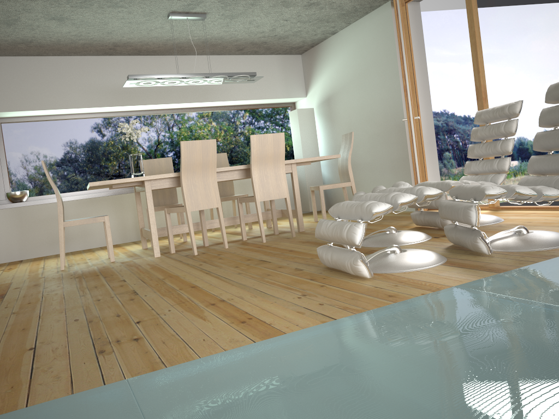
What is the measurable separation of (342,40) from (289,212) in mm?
2987

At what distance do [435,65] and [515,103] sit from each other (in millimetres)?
16496

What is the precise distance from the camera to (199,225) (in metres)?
5.13

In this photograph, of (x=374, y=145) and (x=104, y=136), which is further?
(x=104, y=136)

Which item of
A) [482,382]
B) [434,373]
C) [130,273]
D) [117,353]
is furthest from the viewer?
[130,273]

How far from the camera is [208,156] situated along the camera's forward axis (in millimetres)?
4423

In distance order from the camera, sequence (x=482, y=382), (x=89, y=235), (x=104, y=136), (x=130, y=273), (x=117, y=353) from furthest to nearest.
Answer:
1. (x=104, y=136)
2. (x=89, y=235)
3. (x=130, y=273)
4. (x=117, y=353)
5. (x=482, y=382)

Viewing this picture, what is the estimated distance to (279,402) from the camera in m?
1.27

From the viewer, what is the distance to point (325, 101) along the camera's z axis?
7.08 meters

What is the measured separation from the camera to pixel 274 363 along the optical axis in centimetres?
154

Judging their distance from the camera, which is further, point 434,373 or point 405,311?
point 405,311

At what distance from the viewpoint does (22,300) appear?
126 inches

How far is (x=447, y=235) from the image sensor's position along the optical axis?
124 inches

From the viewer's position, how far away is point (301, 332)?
1808 millimetres

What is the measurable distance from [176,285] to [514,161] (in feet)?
11.0

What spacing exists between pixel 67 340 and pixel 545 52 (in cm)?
421

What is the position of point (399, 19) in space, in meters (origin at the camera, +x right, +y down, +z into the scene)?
(1.18, -1.72, 4.74)

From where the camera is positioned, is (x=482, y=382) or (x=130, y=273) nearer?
(x=482, y=382)

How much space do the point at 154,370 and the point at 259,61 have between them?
6.18 meters

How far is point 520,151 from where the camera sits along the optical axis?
447 centimetres

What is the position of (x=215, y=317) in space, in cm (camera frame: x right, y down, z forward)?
(-29, 55, 217)

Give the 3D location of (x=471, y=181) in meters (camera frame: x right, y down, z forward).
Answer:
(1.53, -0.10, 3.85)

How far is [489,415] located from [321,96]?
6379 millimetres
